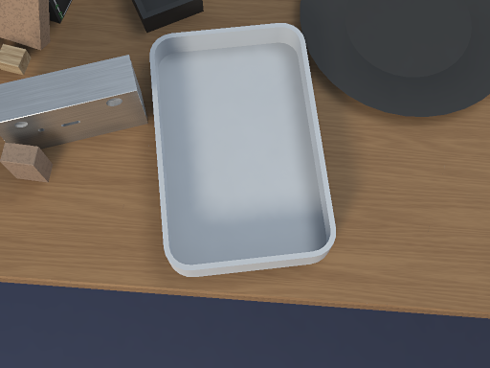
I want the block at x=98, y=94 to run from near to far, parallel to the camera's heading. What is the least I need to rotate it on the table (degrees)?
roughly 75°
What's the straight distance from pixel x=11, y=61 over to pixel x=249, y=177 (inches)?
roughly 12 inches
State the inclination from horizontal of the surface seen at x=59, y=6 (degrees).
roughly 90°
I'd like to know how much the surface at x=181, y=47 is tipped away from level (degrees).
roughly 89°
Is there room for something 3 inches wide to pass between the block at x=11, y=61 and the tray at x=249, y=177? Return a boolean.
true
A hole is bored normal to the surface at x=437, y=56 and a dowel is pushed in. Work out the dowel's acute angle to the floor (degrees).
roughly 90°
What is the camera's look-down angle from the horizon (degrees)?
roughly 71°
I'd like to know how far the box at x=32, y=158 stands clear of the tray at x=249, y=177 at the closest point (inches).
roughly 5 inches
